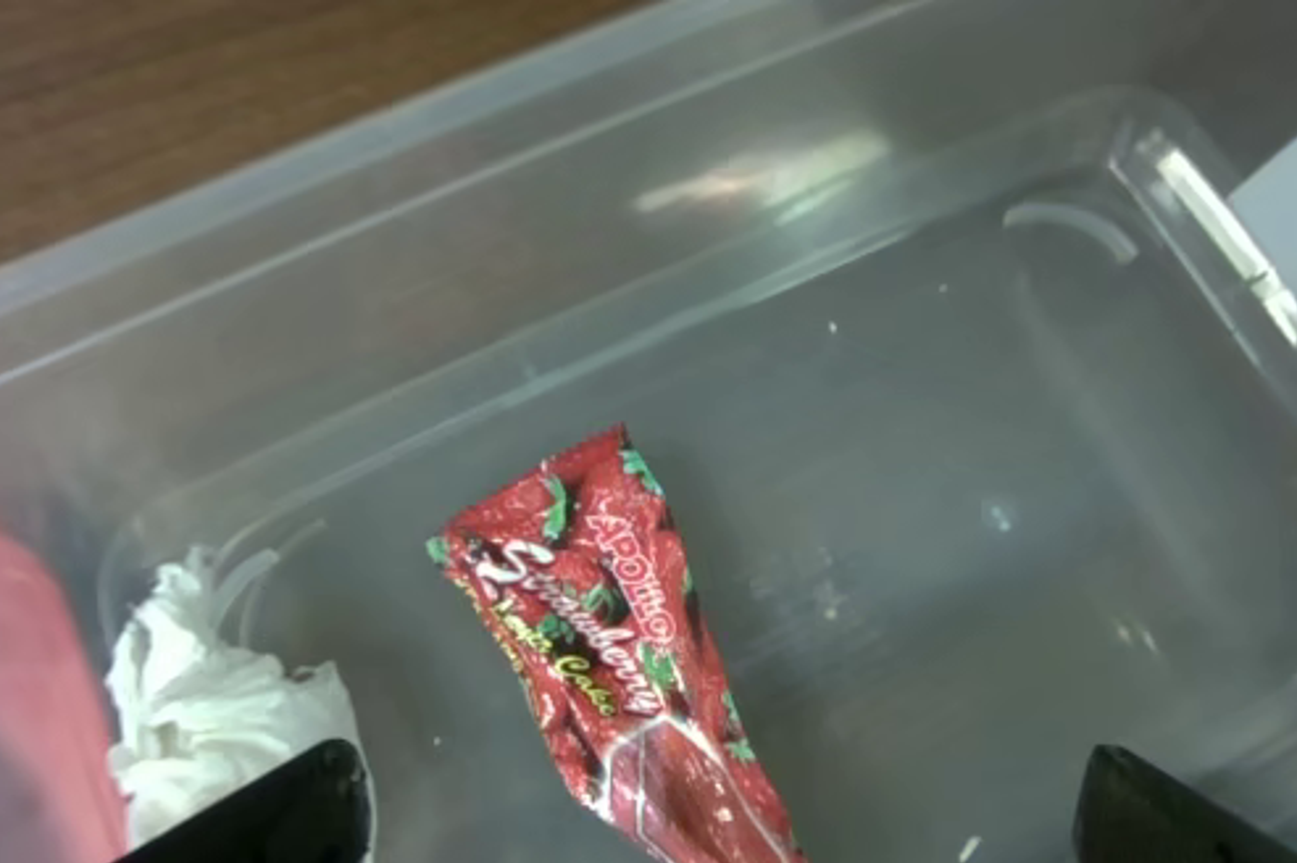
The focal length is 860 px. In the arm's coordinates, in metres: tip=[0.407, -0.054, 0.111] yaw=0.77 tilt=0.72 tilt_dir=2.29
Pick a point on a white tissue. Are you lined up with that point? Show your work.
White tissue: pixel (203, 711)
Going straight down, the gripper lands at: (698, 753)
Offset right in the image ≈ -0.105 m
Offset up in the image ≈ 0.008 m
Image right, in the arm's axes = (cos(yaw), sin(yaw)) = (cos(0.77), sin(0.77)) = (0.718, 0.696)
Image up, in the arm's axes = (-sin(yaw), cos(yaw)) = (-0.696, 0.718)
Move = offset right * image right + offset up * image up = -0.105 * (0.718, 0.696) + 0.008 * (-0.696, 0.718) = (-0.081, -0.067) m
Target = tip + move = (0.407, -0.054) + (-0.081, -0.067) = (0.326, -0.121) m
Length of the move = sqrt((-0.081)^2 + (-0.067)^2) = 0.105 m
Lined up (within 0.02 m)? 0.105 >= 0.02, so no
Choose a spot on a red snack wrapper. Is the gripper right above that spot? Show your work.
Red snack wrapper: pixel (637, 698)
Going straight down, the gripper lands at: (698, 753)
Offset right in the image ≈ -0.014 m
Offset up in the image ≈ 0.013 m
Image right, in the arm's axes = (cos(yaw), sin(yaw)) = (cos(0.77), sin(0.77)) = (0.718, 0.696)
Image up, in the arm's axes = (-sin(yaw), cos(yaw)) = (-0.696, 0.718)
Move = offset right * image right + offset up * image up = -0.014 * (0.718, 0.696) + 0.013 * (-0.696, 0.718) = (-0.019, 0.000) m
Target = tip + move = (0.407, -0.054) + (-0.019, 0.000) = (0.388, -0.054) m
Length of the move = sqrt((-0.019)^2 + 0.000^2) = 0.019 m
Lined up (within 0.02 m)? 0.019 < 0.02, so yes
